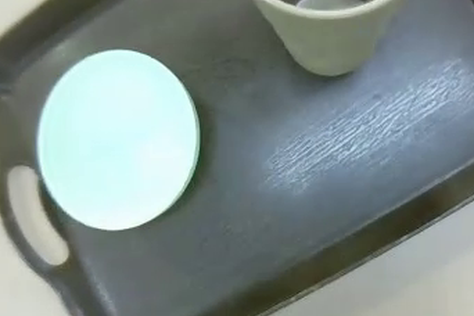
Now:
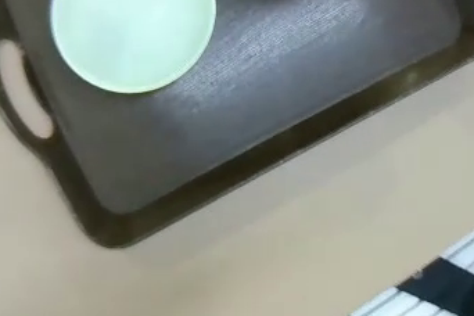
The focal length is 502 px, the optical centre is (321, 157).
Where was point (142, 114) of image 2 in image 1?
[150, 243]
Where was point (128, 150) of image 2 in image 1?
[139, 280]
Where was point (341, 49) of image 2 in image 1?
[374, 158]
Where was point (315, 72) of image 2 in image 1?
[342, 189]
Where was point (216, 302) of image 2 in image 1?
out of view
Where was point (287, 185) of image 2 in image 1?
[319, 315]
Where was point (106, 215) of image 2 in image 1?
out of view
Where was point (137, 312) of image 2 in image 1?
out of view
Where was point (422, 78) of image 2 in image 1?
out of view
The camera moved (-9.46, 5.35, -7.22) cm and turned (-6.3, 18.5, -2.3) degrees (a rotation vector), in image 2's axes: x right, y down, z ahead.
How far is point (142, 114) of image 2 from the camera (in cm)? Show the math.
Same point in image 1: (150, 243)
Lens distortion: too large to triangulate
Estimated depth ≈ 36.9 cm
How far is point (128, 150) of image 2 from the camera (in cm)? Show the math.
Same point in image 1: (139, 280)
Lens distortion: too large to triangulate
Estimated depth ≈ 36.8 cm
